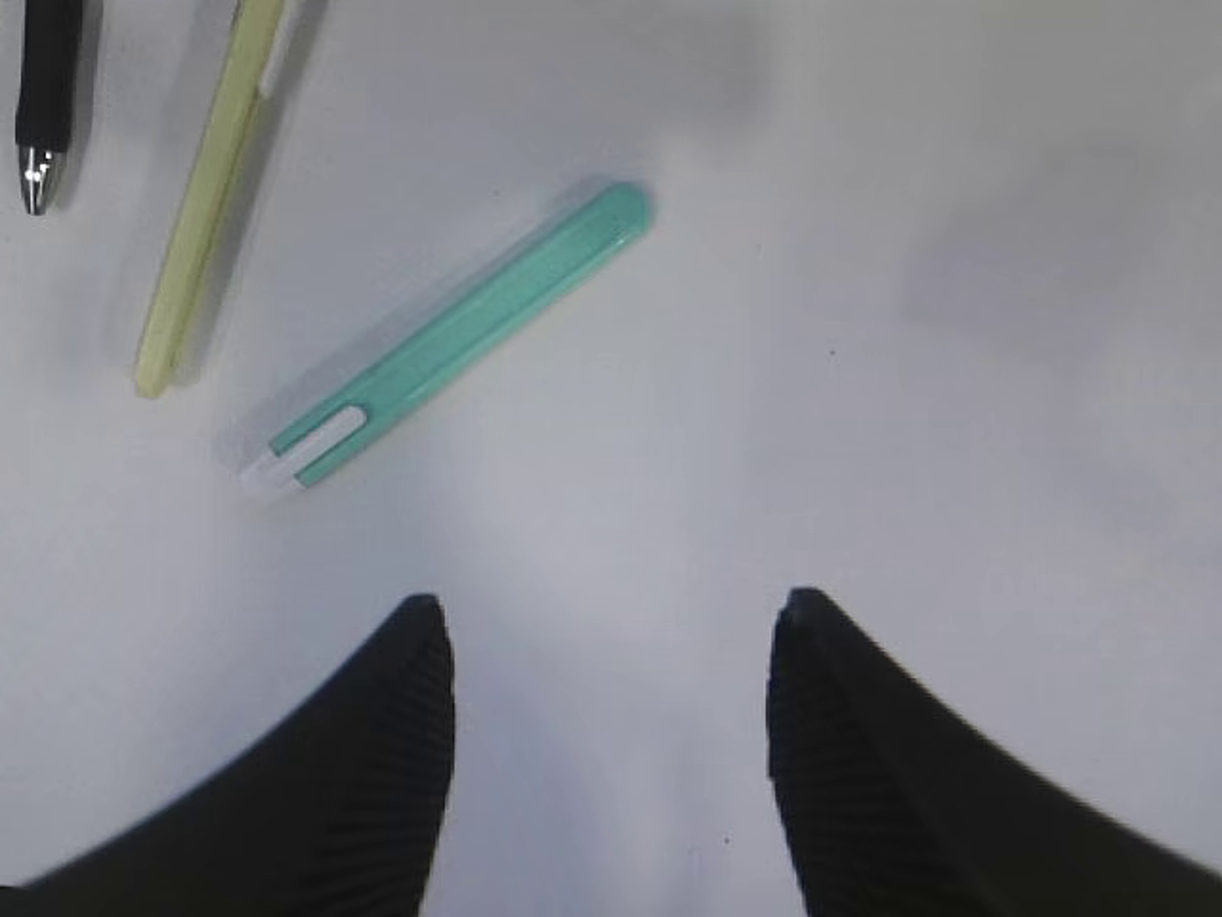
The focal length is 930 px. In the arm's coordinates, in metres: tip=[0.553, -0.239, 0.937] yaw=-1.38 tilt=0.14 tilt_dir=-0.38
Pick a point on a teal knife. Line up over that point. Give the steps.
Teal knife: pixel (449, 344)
Going straight down, the gripper lands at: (556, 355)
Gap right in the image ~ -0.028 m
Gap up in the image ~ 0.005 m
Image right, in the arm's axes = (cos(yaw), sin(yaw)) = (cos(-1.38), sin(-1.38)) = (0.190, -0.982)
Image up, in the arm's axes = (-sin(yaw), cos(yaw)) = (0.982, 0.190)
Move = gap right * image right + gap up * image up = -0.028 * (0.190, -0.982) + 0.005 * (0.982, 0.190) = (0.000, 0.028) m
New position = tip + move = (0.553, -0.239) + (0.000, 0.028) = (0.553, -0.211) m
Distance to move = sqrt(0.000**2 + 0.028**2) = 0.028 m
Already lined up (within 0.02 m)? 0.028 >= 0.02, so no
